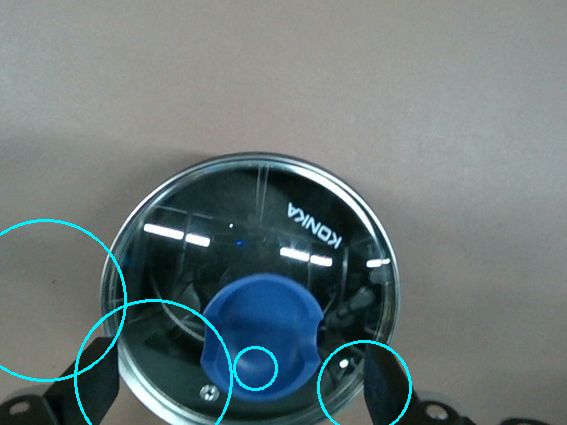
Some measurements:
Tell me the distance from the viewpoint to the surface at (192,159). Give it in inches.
11.9 in
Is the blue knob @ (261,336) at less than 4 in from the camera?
nope
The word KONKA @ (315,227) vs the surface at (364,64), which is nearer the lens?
the word KONKA @ (315,227)
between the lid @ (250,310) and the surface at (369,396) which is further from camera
the lid @ (250,310)
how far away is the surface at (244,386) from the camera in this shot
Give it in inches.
7.2 in
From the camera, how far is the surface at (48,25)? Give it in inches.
10.9 in
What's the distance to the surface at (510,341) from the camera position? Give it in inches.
13.8 in
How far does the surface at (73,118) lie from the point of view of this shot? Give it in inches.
11.3 in
